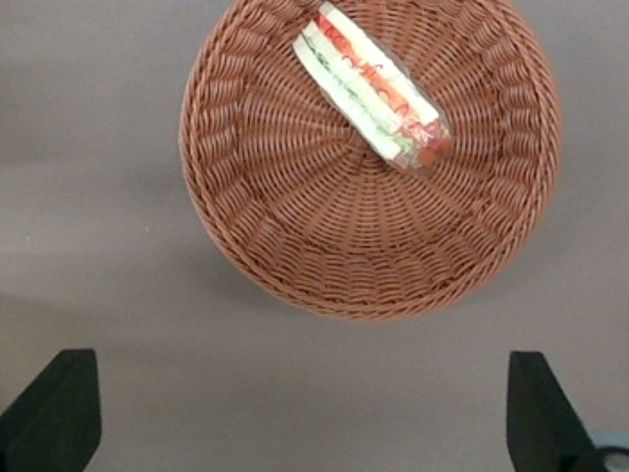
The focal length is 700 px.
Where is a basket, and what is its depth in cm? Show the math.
Position in the image: (248, 219)
Endpoints: (180, 132), (561, 132)
Span in pixels = 561 - 180 = 381 px
Actual span ≈ 29.3 cm
Distance from the camera = focal length × actual span / span in pixels = 700 × 29.3 / 381 = 53.8 cm
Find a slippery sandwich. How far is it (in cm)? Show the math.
Position in the image: (372, 87)
Endpoints: (341, 114), (396, 65)
Span in pixels = √((396 - 341)² + (114 - 65)²) = 74 px
Actual span ≈ 5.2 cm
Distance from the camera = focal length × actual span / span in pixels = 700 × 5.2 / 74 = 49.2 cm
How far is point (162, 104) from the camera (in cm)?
58.7
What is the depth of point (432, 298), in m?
0.560
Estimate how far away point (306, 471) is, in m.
0.641
